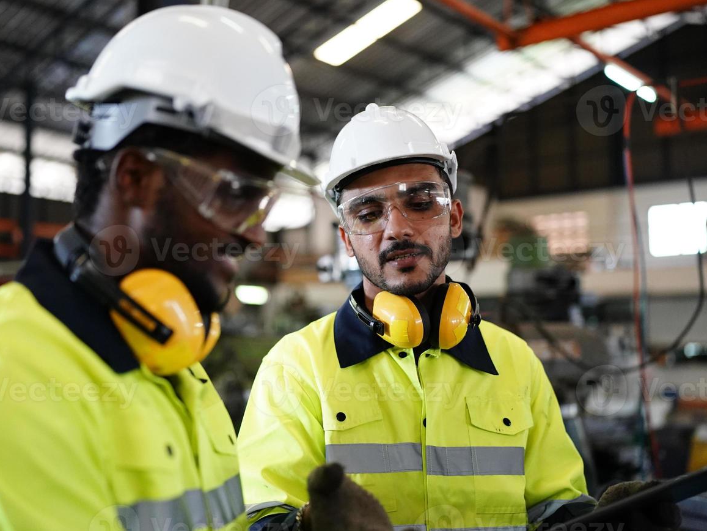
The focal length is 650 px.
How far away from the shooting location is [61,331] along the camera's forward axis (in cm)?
106

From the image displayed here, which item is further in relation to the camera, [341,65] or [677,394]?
[341,65]

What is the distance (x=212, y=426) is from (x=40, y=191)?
1812cm

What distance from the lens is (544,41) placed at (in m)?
6.73

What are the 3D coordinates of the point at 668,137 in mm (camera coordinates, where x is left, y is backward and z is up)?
(-9068, -19289, 3696)

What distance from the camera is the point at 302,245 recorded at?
18.8 metres

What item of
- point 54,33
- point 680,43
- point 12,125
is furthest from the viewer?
point 680,43

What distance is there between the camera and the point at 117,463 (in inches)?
41.6

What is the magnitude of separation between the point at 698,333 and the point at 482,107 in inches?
346

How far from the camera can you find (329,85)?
1590cm

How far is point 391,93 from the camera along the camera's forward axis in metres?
17.4

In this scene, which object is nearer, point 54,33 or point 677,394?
point 677,394

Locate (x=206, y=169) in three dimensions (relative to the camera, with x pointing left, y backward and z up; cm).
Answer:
(28, -124, 18)

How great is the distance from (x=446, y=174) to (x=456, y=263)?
232 cm

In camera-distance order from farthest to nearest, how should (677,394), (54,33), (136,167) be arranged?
(54,33) → (677,394) → (136,167)

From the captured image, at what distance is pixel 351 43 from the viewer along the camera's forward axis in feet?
43.1

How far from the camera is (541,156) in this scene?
22.1 metres

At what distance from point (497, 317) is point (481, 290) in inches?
327

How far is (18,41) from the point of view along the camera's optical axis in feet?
40.2

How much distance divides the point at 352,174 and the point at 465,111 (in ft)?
59.0

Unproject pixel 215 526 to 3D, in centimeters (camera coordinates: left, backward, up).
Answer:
(27, -124, -50)

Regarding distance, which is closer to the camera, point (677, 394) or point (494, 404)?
point (494, 404)

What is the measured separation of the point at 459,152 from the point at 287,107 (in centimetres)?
979
